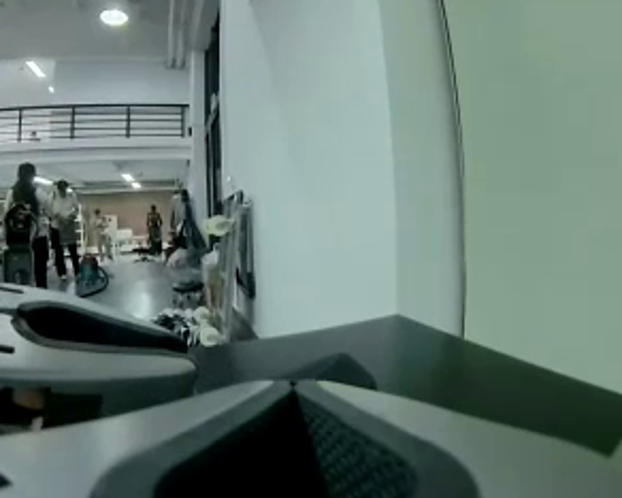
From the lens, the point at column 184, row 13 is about 4450mm away.
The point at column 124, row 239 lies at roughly 5699mm from the camera.
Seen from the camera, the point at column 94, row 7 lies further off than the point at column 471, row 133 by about 3324mm.
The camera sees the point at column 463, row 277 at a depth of 878mm.
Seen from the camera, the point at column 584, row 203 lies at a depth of 553mm.
